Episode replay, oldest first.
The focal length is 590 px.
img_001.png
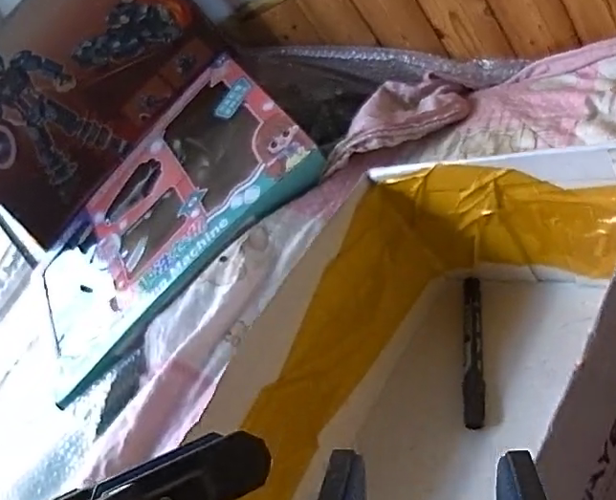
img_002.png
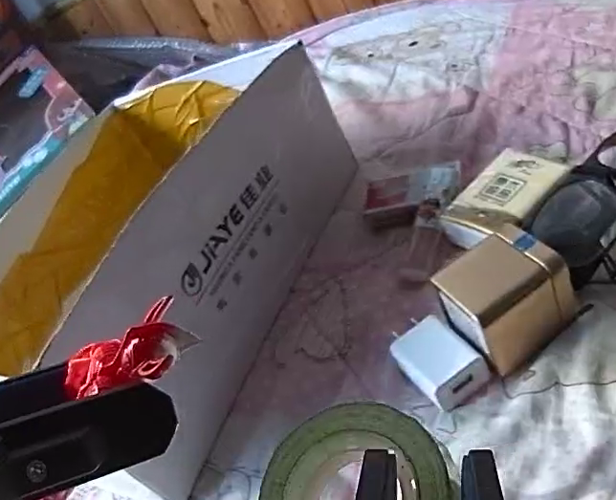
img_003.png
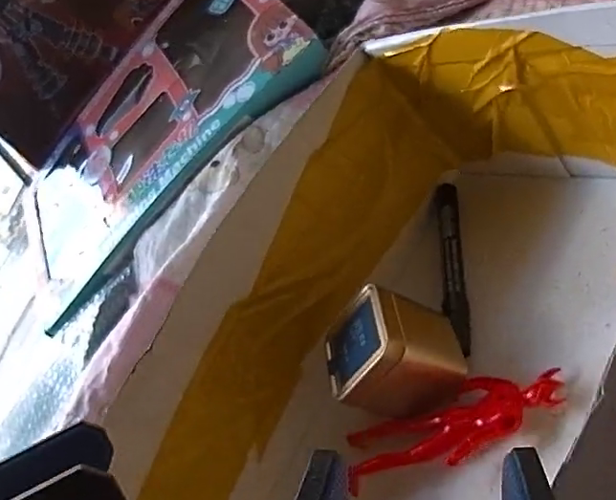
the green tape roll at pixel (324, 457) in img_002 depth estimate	5 in
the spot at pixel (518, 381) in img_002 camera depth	10 in
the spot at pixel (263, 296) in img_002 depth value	15 in
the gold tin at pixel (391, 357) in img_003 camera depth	11 in
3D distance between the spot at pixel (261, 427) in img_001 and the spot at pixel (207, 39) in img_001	27 in
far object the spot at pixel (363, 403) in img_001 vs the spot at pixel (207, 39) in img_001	The spot at pixel (207, 39) in img_001
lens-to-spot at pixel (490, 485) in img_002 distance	4 in
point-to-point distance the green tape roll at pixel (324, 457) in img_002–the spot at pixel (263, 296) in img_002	10 in
